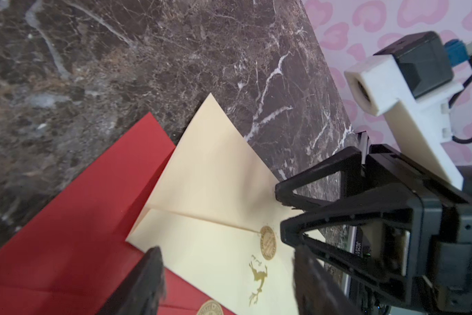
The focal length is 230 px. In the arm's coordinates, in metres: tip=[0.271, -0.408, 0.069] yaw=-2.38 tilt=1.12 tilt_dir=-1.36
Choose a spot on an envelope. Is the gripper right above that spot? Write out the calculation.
Envelope: at (212, 215)
Spot straight below the gripper: (160, 252)
Gap right in the picture ≈ 0.036 m
Gap up in the picture ≈ 0.020 m
Picture right, in the arm's axes = (cos(yaw), sin(yaw)) = (cos(-2.38), sin(-2.38)) = (-0.724, -0.690)
Picture up, in the arm's axes = (-sin(yaw), cos(yaw)) = (0.690, -0.724)
Move = gap right * picture right + gap up * picture up = 0.036 * (-0.724, -0.690) + 0.020 * (0.690, -0.724) = (-0.012, -0.039) m
Target = tip + move = (0.271, -0.408) + (-0.012, -0.039) = (0.259, -0.447) m
Distance to move = sqrt((-0.012)^2 + (-0.039)^2) = 0.041 m
Lined up (within 0.02 m)? 0.041 >= 0.02, so no
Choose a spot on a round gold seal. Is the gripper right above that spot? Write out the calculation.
Round gold seal: at (267, 241)
Spot straight below the gripper: (160, 252)
Gap right in the picture ≈ 0.100 m
Gap up in the picture ≈ 0.004 m
Picture right, in the arm's axes = (cos(yaw), sin(yaw)) = (cos(-2.38), sin(-2.38)) = (-0.724, -0.690)
Picture up, in the arm's axes = (-sin(yaw), cos(yaw)) = (0.690, -0.724)
Move = gap right * picture right + gap up * picture up = 0.100 * (-0.724, -0.690) + 0.004 * (0.690, -0.724) = (-0.070, -0.072) m
Target = tip + move = (0.271, -0.408) + (-0.070, -0.072) = (0.201, -0.480) m
Distance to move = sqrt((-0.070)^2 + (-0.072)^2) = 0.100 m
Lined up (within 0.02 m)? 0.100 >= 0.02, so no
